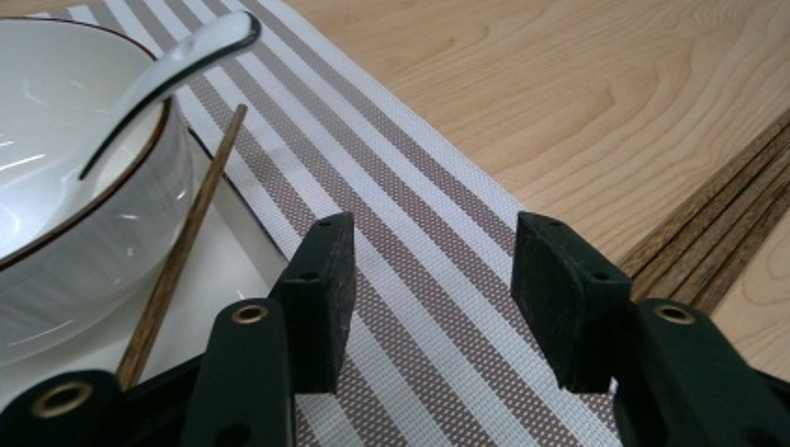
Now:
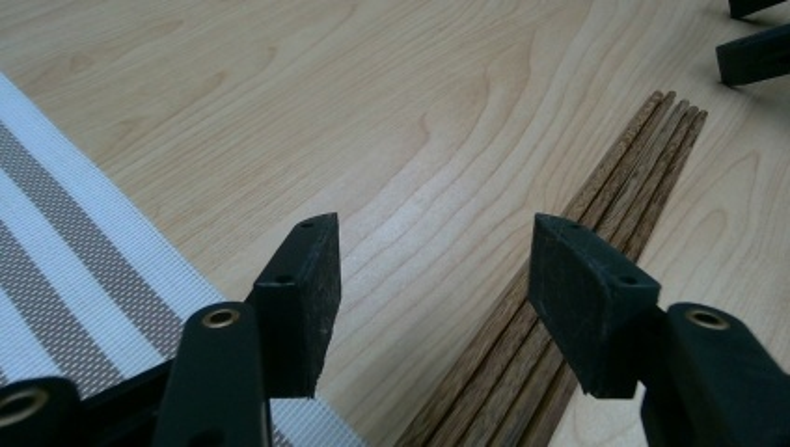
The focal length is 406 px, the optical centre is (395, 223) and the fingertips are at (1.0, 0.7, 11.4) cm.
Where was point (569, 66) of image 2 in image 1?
[724, 70]
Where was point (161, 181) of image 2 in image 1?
[422, 98]
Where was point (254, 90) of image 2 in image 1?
[478, 52]
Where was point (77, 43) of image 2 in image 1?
[347, 7]
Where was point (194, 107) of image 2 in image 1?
[437, 57]
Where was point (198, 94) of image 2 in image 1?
[438, 49]
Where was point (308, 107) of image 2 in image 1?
[519, 69]
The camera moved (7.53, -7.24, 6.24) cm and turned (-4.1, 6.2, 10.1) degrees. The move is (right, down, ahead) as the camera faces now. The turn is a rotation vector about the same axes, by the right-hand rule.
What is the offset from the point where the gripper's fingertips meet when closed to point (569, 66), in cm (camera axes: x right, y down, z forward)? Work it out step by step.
In image 1: (724, 70)
Lens distortion: small
Corrected for the turn = (724, 70) rotated by (4.1, -6.2, -10.1) degrees = (634, -1)
Shift in y = -1 - 66 = -67 px
Pixels from centre = -1 - 223 = -224 px
Depth = (focal length * move down - pixels from centre * move ahead) / shift = (406 * (-7.24) - (-224) * 6.24) / (-67) = (-2939.44 - (-1397.76)) / (-67) = -1541.68 / (-67) = 23.0 cm
Right of the camera = (x - centre x) * depth / focal length = (569 - 395) * 23.0 / 406 = 9.9 cm
Down from the camera = (y - centre y) * depth / focal length = (66 - 223) * 23.0 / 406 = -8.9 cm
From the fingertips = (right, down, depth) - fingertips = (9.9, -8.9, 23.0) - (1.0, 0.7, 11.4) = (8.9, -9.6, 11.6) cm
Between the fingers? no
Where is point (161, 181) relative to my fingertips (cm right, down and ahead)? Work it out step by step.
In image 1: (422, 98)
Lens distortion: small
Corrected for the turn = (422, 98) rotated by (4.1, -6.2, -10.1) degrees = (353, 66)
Shift in x = 353 - 161 = 192 px
Pixels from centre = 353 - 395 = -42 px
Depth = (focal length * move right - pixels from centre * move ahead) / shift = (406 * 7.53 - (-42) * 6.24) / 192 = (3057.18 - (-262.08)) / 192 = 3319.26 / 192 = 17.3 cm
Right of the camera = (x - centre x) * depth / focal length = (161 - 395) * 17.3 / 406 = -10.0 cm
Down from the camera = (y - centre y) * depth / focal length = (181 - 223) * 17.3 / 406 = -1.8 cm
From the fingertips = (right, down, depth) - fingertips = (-10.0, -1.8, 17.3) - (1.0, 0.7, 11.4) = (-11.0, -2.5, 5.9) cm
Between the fingers? no
